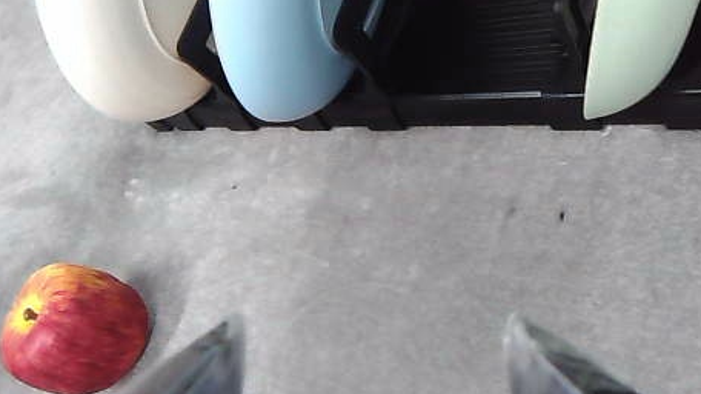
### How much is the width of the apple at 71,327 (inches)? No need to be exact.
3

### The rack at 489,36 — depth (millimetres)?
370

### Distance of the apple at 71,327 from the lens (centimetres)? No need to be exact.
37

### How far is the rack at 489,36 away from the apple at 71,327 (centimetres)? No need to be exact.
27

